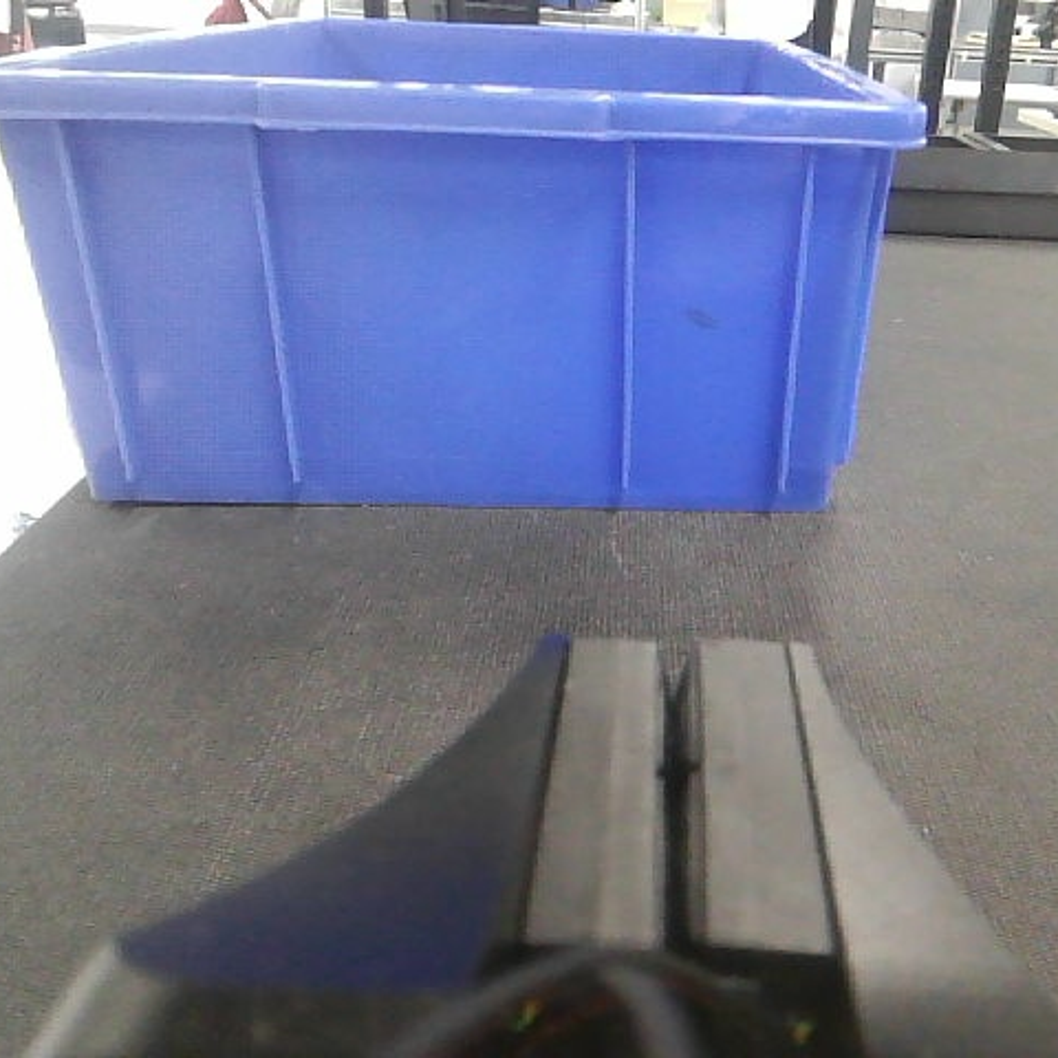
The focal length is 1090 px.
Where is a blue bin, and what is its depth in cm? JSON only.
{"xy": [459, 289], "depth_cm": 42.0}
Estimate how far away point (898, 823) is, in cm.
8.8
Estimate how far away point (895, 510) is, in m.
0.488
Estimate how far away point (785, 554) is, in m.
0.445
